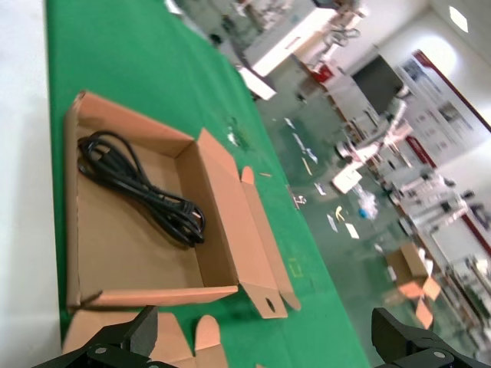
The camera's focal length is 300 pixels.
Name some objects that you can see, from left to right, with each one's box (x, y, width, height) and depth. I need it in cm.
1. open cardboard box: [63, 310, 165, 58]; 31.0 cm
2. open cardboard box: [65, 92, 235, 226]; 32.4 cm
3. coiled black cable: [77, 131, 129, 116]; 35.1 cm
4. clear plastic bag: [352, 184, 26, 36]; 516.4 cm
5. black monitor: [352, 56, 52, 58]; 656.6 cm
6. open cardboard box: [386, 243, 55, 58]; 367.9 cm

